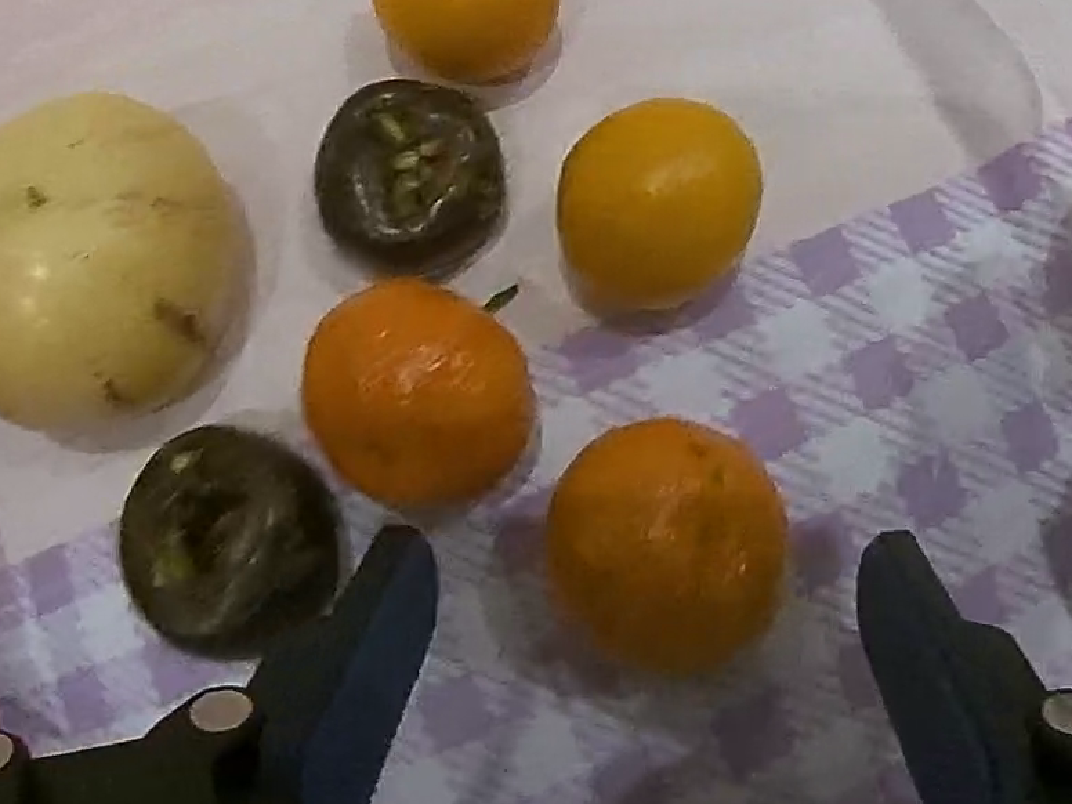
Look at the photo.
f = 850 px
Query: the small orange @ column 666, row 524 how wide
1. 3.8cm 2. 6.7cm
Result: 1
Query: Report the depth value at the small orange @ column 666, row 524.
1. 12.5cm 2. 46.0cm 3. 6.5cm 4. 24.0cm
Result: 1
